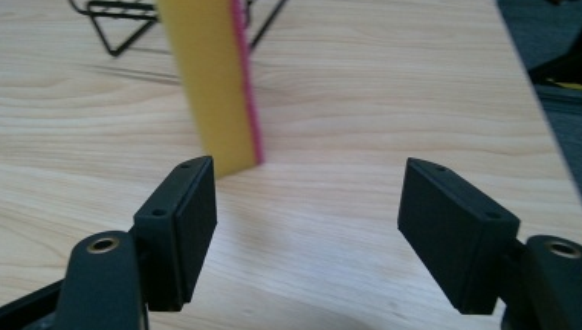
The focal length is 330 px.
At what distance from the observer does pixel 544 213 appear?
0.160 metres

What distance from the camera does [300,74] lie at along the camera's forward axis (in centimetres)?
23.7

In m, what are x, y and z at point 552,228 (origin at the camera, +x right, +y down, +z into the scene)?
(0.120, 0.029, 0.155)

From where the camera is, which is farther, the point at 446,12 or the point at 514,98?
the point at 446,12

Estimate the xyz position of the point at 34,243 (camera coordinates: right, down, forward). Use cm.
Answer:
(-12.5, 3.8, 15.6)

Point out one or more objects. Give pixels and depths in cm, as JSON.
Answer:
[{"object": "sponge", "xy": [210, 78], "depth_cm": 13.4}]

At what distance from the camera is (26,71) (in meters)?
0.257

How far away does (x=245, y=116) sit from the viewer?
0.155m

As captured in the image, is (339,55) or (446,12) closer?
(339,55)

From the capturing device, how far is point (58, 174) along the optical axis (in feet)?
0.604

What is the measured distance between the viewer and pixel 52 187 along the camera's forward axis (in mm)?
178

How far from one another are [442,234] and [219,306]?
0.314ft

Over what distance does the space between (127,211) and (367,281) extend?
121 millimetres

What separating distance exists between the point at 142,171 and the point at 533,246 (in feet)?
0.577

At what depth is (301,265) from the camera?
0.147m

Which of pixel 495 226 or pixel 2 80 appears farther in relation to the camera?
pixel 2 80

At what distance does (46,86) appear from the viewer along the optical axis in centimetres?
24.2
